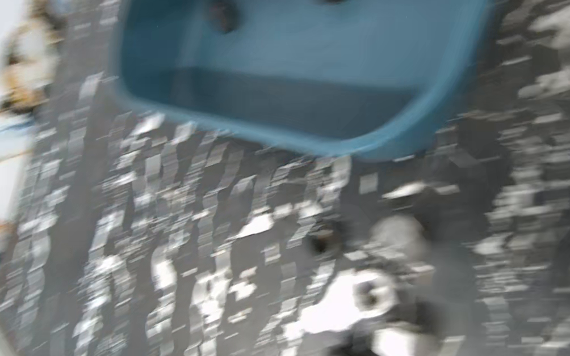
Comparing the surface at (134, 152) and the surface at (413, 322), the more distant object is the surface at (134, 152).
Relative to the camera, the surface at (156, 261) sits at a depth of 0.312 m.
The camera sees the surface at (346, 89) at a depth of 0.244 m.
